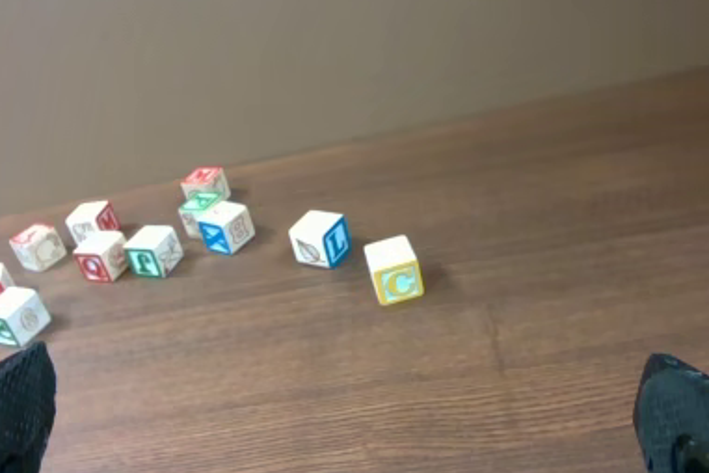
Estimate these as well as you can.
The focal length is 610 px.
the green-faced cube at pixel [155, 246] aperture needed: 1.7 inches.
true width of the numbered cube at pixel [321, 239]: 1.7 inches.
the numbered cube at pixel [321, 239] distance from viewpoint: 16.9 inches.
